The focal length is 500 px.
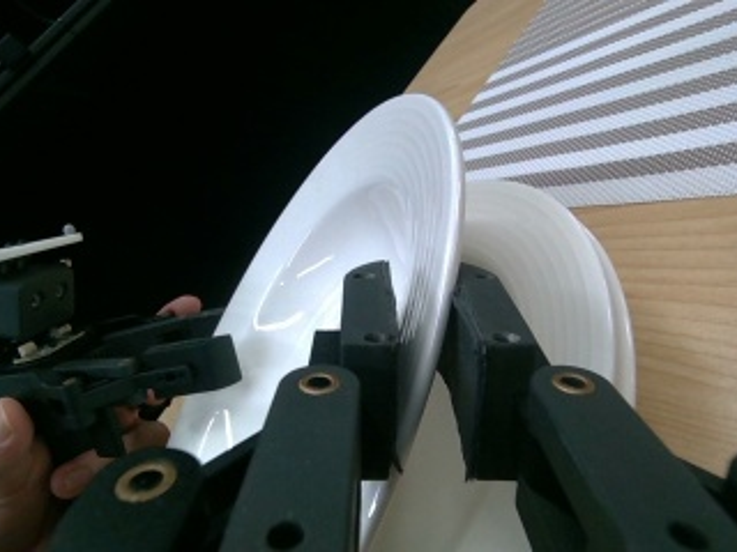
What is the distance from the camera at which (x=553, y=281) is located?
0.442 feet

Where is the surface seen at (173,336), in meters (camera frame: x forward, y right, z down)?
(0.282, -0.109, 0.034)

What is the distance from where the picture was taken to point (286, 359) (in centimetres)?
22.0

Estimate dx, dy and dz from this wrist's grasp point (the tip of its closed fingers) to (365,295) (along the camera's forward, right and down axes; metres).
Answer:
(-0.018, -0.011, -0.003)

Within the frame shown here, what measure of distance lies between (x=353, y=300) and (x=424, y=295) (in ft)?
0.05

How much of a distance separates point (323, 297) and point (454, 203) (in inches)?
4.99

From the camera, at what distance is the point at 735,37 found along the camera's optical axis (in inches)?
8.30

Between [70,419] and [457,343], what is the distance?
19.8cm

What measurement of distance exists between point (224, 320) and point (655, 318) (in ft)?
0.62

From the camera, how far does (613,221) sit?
0.20 m

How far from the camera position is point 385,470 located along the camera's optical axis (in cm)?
8.0

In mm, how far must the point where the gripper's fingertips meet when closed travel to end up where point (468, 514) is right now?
60

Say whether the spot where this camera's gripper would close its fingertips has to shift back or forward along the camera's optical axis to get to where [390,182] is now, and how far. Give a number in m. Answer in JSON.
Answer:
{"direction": "forward", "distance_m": 0.073}

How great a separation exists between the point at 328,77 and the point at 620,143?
3.421ft

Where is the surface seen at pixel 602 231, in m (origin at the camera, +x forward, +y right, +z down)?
(0.198, 0.094, -0.018)

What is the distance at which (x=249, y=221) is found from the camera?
3.752ft

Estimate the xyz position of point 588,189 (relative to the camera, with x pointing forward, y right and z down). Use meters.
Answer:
(0.220, 0.098, -0.038)

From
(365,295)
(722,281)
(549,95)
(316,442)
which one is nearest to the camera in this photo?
(316,442)

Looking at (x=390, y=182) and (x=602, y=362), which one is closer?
(x=602, y=362)

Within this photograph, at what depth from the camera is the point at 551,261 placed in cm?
13.9

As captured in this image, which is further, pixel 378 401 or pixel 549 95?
pixel 549 95

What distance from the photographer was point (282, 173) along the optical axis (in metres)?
1.16

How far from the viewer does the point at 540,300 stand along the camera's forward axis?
0.446 ft

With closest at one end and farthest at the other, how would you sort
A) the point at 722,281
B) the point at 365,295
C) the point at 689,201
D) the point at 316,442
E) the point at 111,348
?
the point at 316,442 < the point at 365,295 < the point at 722,281 < the point at 689,201 < the point at 111,348

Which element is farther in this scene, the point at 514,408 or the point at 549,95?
the point at 549,95

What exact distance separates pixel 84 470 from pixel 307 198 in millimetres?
174

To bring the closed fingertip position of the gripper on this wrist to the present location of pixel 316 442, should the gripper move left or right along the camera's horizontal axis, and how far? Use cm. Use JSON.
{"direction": "left", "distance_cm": 1.7}
